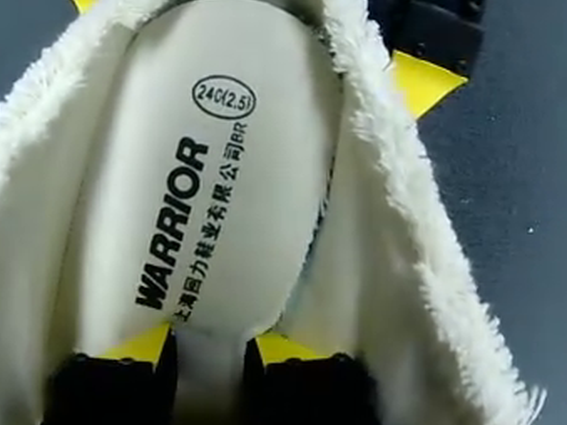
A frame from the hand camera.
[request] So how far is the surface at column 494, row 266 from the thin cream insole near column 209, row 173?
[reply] Roughly 0.11 m in a straight line.
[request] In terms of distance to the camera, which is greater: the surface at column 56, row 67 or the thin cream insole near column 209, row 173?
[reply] It's the thin cream insole near column 209, row 173.
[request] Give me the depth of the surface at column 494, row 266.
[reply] About 0.12 m from the camera.
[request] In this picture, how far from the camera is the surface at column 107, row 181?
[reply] About 0.08 m from the camera.
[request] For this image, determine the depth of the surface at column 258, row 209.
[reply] Roughly 0.09 m.
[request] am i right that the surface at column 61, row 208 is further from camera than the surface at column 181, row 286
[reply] No.
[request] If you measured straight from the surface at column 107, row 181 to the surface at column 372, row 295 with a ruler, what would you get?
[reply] I'd say 0.07 m.
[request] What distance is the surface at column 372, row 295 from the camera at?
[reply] Its depth is about 0.07 m.
